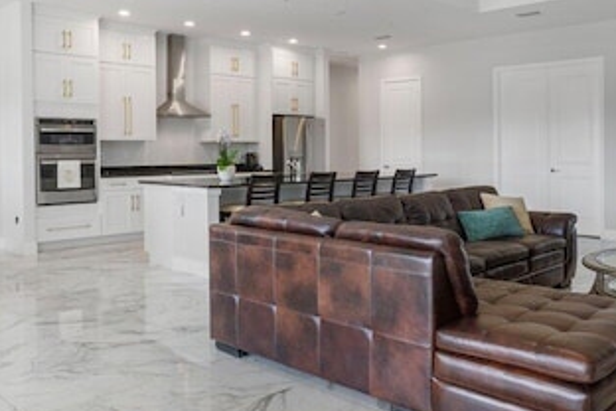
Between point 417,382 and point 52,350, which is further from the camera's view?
point 52,350

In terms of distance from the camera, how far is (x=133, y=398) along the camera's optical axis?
303cm

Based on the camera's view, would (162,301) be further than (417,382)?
Yes

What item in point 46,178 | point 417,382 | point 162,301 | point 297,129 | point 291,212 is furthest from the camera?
point 297,129

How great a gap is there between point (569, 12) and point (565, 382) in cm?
599

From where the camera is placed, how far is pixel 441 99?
30.4 feet

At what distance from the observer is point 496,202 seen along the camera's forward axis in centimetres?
521

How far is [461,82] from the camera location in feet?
29.6

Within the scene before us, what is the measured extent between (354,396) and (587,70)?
6.29 metres

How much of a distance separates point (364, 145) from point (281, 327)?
24.7ft

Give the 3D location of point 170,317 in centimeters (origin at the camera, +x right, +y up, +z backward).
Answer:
(-93, -75, -443)

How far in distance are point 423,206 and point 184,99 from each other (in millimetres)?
4992

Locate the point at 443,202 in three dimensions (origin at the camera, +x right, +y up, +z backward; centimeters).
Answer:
(106, 3, -495)

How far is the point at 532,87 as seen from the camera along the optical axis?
8.27 meters

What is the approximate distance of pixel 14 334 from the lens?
4.05 meters

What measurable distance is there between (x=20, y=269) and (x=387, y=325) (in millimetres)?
4687

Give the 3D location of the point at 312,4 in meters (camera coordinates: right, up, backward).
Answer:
(0.06, 2.15, -6.71)

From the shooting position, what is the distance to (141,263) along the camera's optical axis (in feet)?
21.2

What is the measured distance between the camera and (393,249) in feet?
8.75

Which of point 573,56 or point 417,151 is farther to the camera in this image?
point 417,151

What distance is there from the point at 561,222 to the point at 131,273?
3.80 m

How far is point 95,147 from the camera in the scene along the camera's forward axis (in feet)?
24.8

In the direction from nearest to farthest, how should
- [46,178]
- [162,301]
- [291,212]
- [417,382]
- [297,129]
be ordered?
[417,382]
[291,212]
[162,301]
[46,178]
[297,129]
